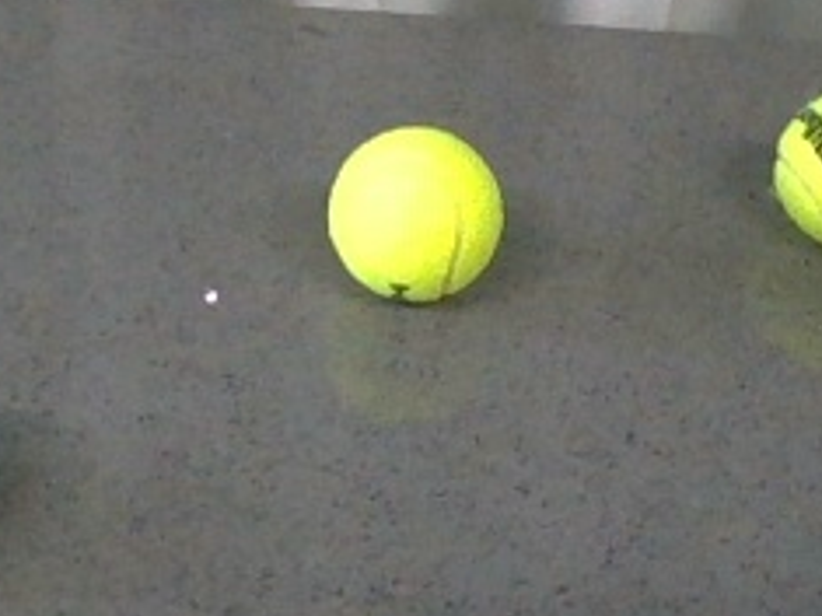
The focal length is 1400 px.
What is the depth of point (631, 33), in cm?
76.4
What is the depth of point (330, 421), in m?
0.495
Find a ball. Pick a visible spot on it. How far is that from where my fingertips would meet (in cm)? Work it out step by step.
Where the fingertips would meet: pixel (460, 403), depth ~ 10.2 cm
Ball: pixel (414, 190), depth ~ 52.3 cm
Forward = object depth - fingertip depth = 52.3 - 10.2 = 42.1 cm
Right of the fingertips ~ 2.0 cm
Down from the fingertips ~ 0.9 cm
Total distance = sqrt(forward**2 + right**2 + down**2) = sqrt(42.1**2 + 2.0**2 + 0.9**2) = 42.2 cm
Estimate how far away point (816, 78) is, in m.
0.732
